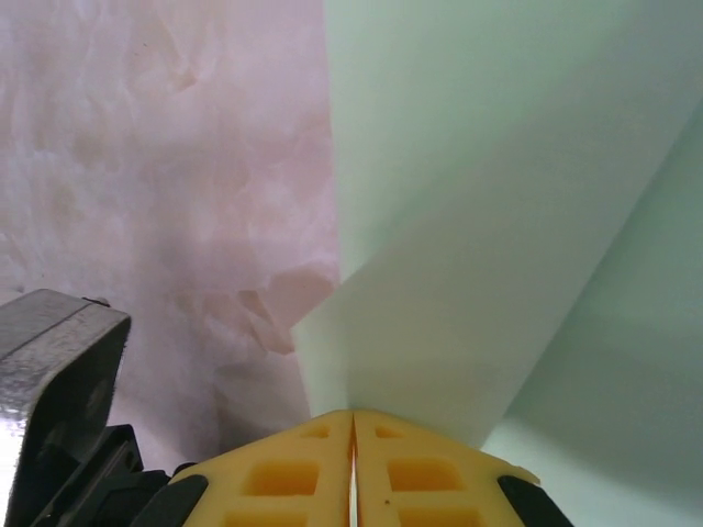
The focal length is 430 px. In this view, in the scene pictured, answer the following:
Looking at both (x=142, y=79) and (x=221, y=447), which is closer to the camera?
(x=142, y=79)

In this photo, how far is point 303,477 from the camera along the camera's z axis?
7.1 cm

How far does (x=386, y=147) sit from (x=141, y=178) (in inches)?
3.93

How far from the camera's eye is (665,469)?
0.267 feet

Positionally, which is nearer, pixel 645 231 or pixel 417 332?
pixel 645 231

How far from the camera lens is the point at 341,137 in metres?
0.104

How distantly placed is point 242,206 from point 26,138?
141mm

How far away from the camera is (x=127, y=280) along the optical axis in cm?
17.5

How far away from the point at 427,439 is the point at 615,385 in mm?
39

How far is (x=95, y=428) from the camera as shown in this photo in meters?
0.105

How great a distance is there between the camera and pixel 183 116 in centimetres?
13.3

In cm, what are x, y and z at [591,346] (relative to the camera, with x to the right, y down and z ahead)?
(4.7, 1.5, 8.4)

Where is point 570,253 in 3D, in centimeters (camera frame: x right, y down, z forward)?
(4.2, -0.3, 8.2)

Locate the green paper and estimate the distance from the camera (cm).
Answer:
[494, 219], 8.8 cm

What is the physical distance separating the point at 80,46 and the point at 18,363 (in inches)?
5.19

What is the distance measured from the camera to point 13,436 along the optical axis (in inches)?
2.89

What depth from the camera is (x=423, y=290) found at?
100 mm

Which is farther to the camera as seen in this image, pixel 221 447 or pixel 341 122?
pixel 221 447
